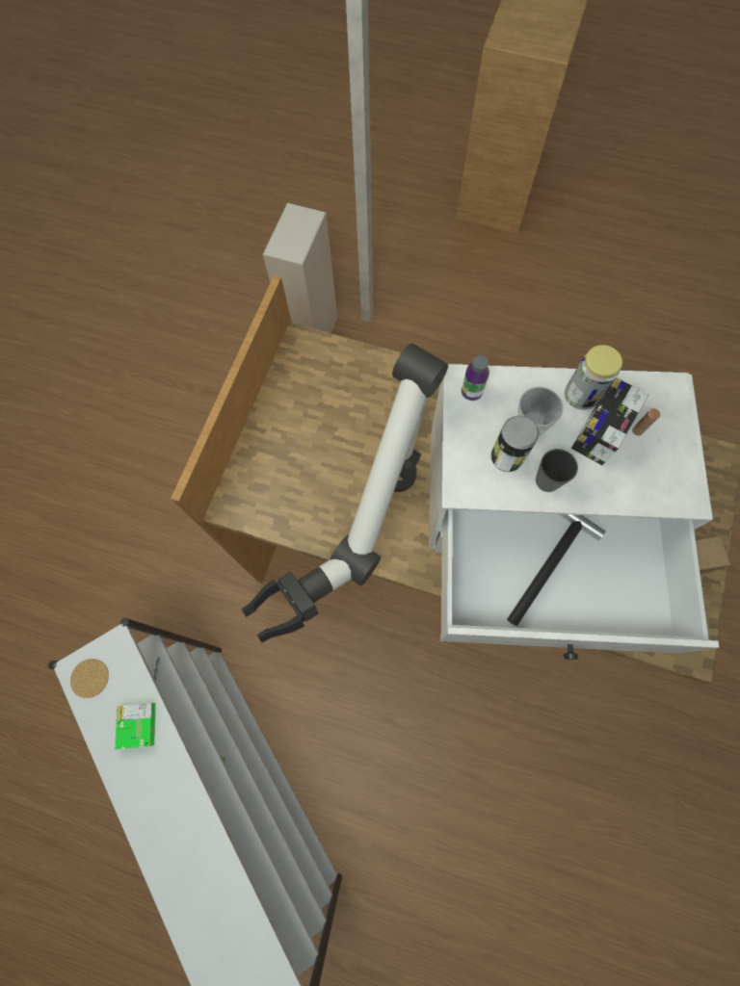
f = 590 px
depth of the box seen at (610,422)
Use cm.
Approx. 109.6 centimetres
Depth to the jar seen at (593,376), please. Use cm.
Approx. 108.8 centimetres
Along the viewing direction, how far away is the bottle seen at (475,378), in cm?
Approx. 113.5 centimetres
